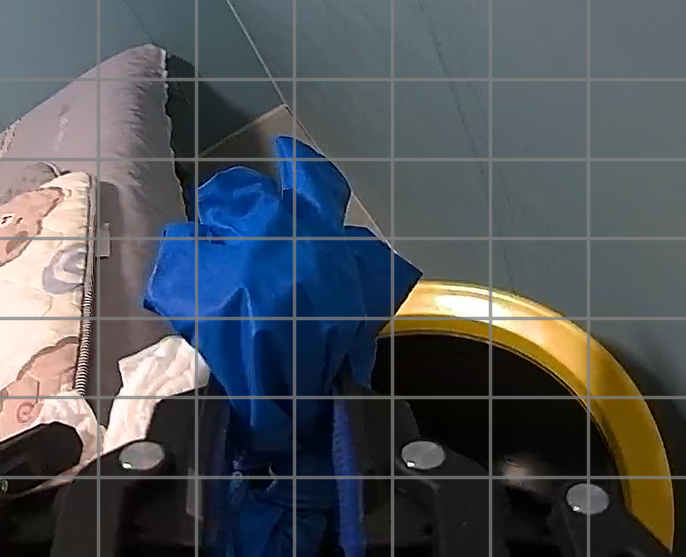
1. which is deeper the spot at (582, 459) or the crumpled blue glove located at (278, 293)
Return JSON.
{"value": "spot at (582, 459)"}
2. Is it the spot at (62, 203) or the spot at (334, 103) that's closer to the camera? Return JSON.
{"value": "spot at (62, 203)"}
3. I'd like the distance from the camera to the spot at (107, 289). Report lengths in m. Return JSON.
{"value_m": 0.569}
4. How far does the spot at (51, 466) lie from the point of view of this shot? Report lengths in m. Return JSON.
{"value_m": 0.168}
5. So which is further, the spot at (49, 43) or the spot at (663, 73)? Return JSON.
{"value": "spot at (49, 43)"}
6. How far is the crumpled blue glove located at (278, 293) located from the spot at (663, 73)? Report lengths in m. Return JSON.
{"value_m": 0.134}
